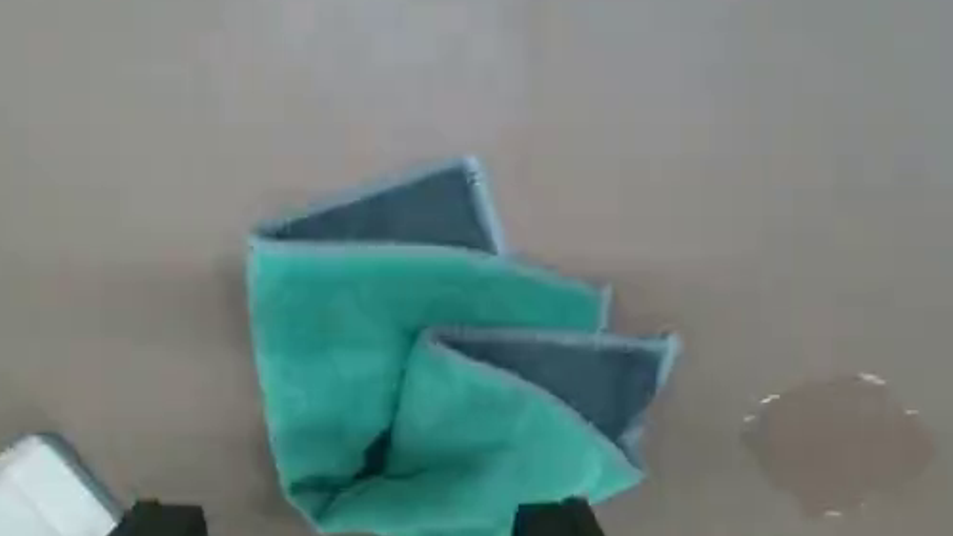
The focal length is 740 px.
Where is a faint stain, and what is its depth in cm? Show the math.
Pixel: (837, 439)
Edge pixels: (768, 479), (902, 402)
Span in pixels = sqrt((902 - 768)^2 + (479 - 402)^2) = 155 px
Real span ≈ 6.1 cm
Distance from the camera = focal length * real span / span in pixels = 740 * 6.1 / 155 = 29.1 cm
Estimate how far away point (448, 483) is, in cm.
27.3
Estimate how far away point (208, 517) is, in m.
0.302
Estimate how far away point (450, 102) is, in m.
0.271
